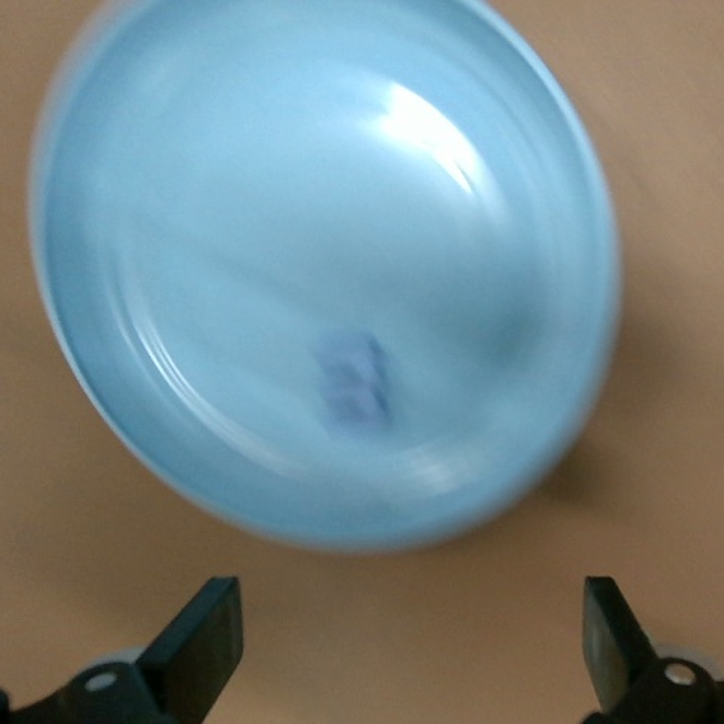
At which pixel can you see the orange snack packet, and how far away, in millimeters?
no orange snack packet visible
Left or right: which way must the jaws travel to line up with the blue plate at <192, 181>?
left
